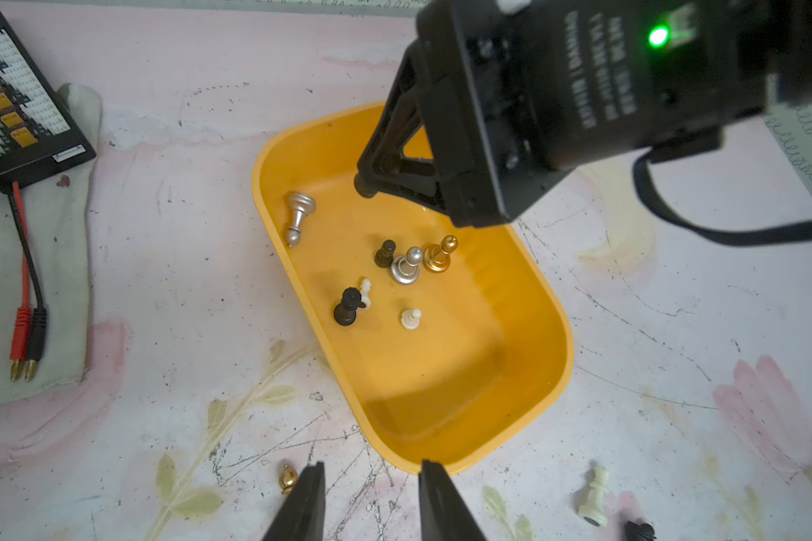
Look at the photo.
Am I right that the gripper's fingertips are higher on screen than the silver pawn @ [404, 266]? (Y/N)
N.
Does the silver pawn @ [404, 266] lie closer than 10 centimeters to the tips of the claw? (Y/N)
N
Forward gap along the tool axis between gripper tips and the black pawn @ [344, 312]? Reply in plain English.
In the gripper's forward direction, the gap from the tips to the black pawn @ [344, 312] measures 16.2 centimeters.
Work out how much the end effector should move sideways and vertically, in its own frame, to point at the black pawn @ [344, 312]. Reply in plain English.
Aligning the claw with the black pawn @ [344, 312] in gripper coordinates takes 2.2 centimeters to the left and 4.1 centimeters down.
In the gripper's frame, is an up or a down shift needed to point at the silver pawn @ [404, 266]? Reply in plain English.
For pointing at the silver pawn @ [404, 266], the required vertical shift in gripper coordinates is down.
